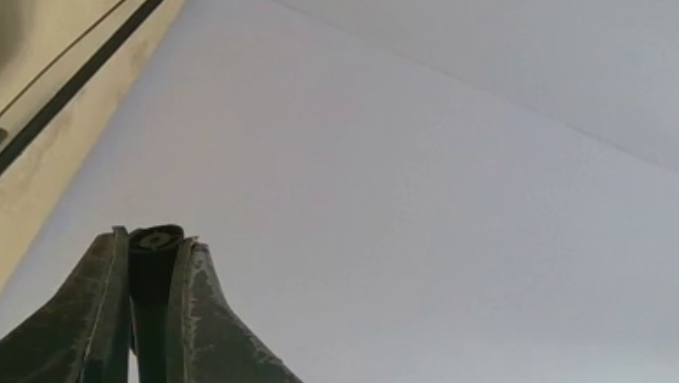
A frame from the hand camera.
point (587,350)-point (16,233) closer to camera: point (16,233)
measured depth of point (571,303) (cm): 93.5
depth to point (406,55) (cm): 99.7
